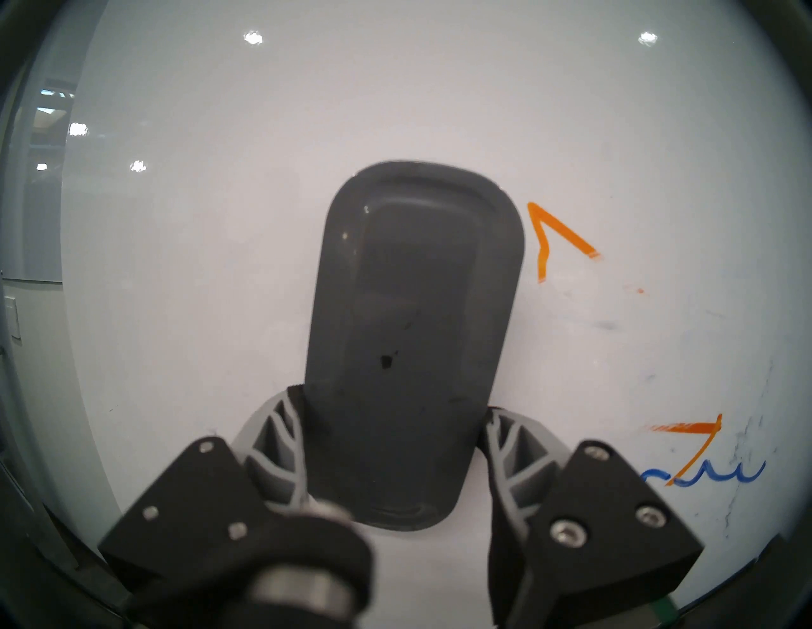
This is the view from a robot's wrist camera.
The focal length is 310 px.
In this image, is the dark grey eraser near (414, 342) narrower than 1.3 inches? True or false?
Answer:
false
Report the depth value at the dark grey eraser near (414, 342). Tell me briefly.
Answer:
Roughly 3.8 inches from the viewpoint.
